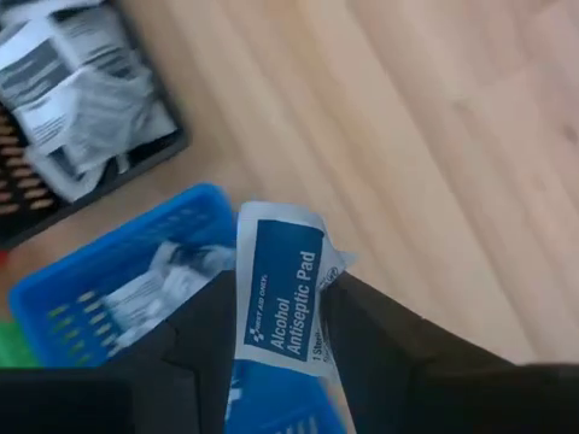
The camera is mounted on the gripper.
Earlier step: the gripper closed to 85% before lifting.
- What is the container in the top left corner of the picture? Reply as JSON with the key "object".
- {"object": "black basket"}
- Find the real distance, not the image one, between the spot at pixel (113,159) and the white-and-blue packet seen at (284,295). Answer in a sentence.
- The direct distance between the spot at pixel (113,159) and the white-and-blue packet seen at (284,295) works out to 155 millimetres.
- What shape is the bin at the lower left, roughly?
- Rectangular with rounded corners
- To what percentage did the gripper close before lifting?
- The gripper closed to 85% before lifting.
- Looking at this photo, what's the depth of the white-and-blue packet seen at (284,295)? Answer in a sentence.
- The image puts the white-and-blue packet seen at (284,295) at a depth of 105 millimetres.
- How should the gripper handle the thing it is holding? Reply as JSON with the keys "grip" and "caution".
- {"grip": "light pinch", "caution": "avoid tearing or puncturing the thin wrapper"}
